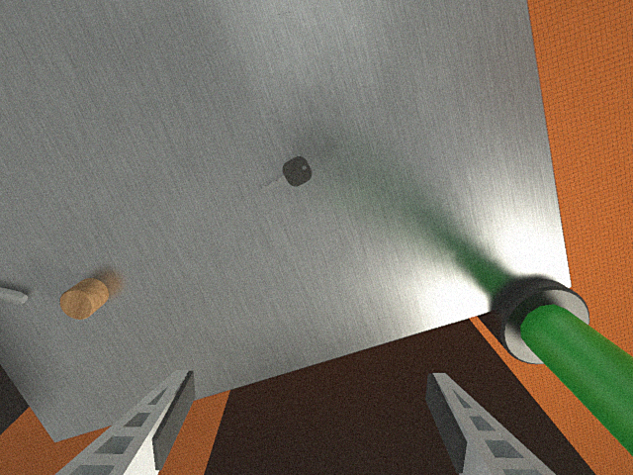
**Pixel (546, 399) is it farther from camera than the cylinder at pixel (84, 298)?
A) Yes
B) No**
A)

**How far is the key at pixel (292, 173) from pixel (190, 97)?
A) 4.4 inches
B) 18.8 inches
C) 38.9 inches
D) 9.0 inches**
A)

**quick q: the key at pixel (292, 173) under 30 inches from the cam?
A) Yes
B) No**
A)

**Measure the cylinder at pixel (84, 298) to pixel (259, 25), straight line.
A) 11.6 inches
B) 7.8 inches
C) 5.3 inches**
A)

